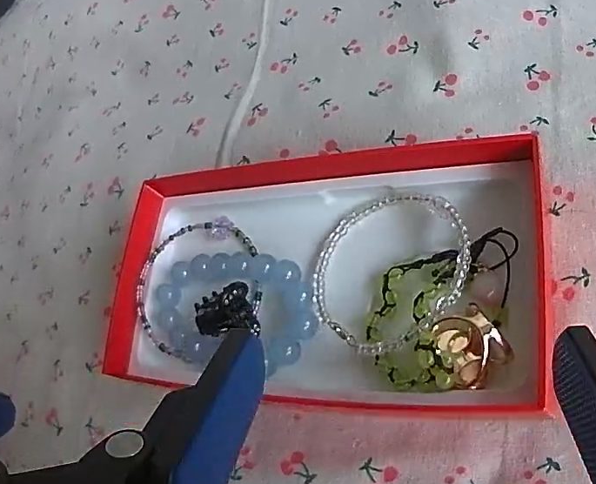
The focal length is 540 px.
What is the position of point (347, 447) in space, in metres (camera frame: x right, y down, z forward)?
(0.018, 0.085, 0.209)

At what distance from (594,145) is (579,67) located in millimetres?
53

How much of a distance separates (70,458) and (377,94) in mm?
262

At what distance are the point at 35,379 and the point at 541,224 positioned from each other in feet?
0.99

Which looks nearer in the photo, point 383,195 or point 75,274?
point 383,195

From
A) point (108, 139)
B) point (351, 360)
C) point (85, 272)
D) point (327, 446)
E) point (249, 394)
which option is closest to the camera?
point (249, 394)

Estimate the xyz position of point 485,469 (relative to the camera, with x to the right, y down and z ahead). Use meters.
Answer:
(0.066, 0.087, 0.180)

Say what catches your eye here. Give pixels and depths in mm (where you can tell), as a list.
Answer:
- red box [321,162]: 206 mm
- blue bead bracelet [169,305]
- black hair clip [225,310]: 203 mm
- clear bead bracelet [391,210]
- green-and-black bracelet [399,314]

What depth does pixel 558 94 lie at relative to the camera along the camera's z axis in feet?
0.74

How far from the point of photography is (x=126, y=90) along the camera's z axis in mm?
392

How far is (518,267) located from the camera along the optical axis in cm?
16.7

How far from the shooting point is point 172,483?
0.251 feet

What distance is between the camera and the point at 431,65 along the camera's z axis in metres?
0.26

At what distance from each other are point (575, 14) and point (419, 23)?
87 mm

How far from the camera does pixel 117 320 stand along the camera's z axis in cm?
22.8

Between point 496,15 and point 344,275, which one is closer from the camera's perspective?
point 344,275

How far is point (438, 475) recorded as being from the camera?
186 mm

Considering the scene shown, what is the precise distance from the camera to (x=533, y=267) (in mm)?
163
